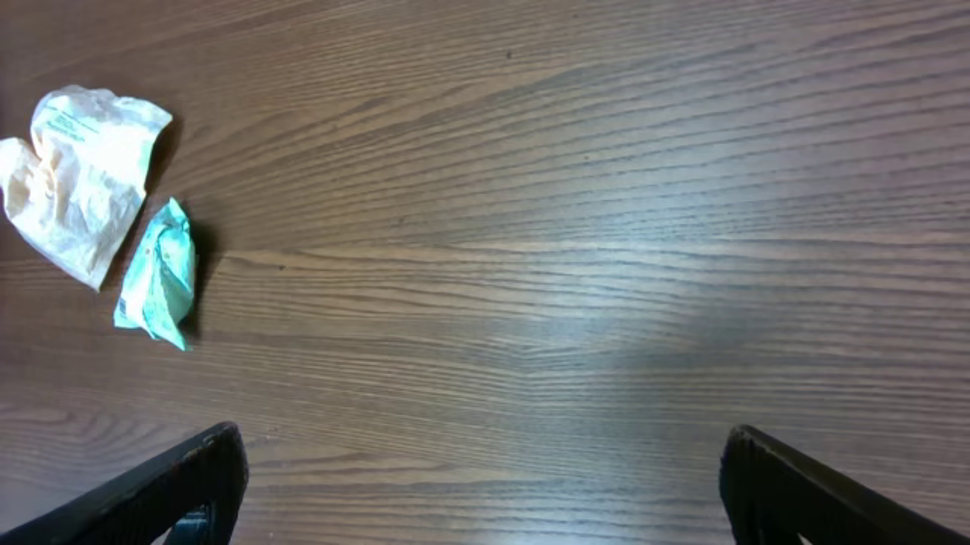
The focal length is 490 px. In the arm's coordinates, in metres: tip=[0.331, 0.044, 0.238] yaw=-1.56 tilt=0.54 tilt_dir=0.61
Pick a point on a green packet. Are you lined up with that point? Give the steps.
Green packet: at (156, 297)
Spot straight below the gripper: (601, 328)
Gap right in the image ~ -0.368 m
Gap up in the image ~ 0.014 m
Image right, in the arm's axes = (cos(yaw), sin(yaw)) = (cos(-1.56), sin(-1.56)) = (0.011, -1.000)
Image up, in the arm's axes = (-sin(yaw), cos(yaw)) = (1.000, 0.011)
Move = gap right * image right + gap up * image up = -0.368 * (0.011, -1.000) + 0.014 * (1.000, 0.011) = (0.010, 0.368) m
Goal = tip + move = (0.331, 0.044) + (0.010, 0.368) = (0.341, 0.412) m
Length of the move = sqrt(0.010**2 + 0.368**2) = 0.368 m
Lined up (within 0.02 m)? 0.368 >= 0.02, so no
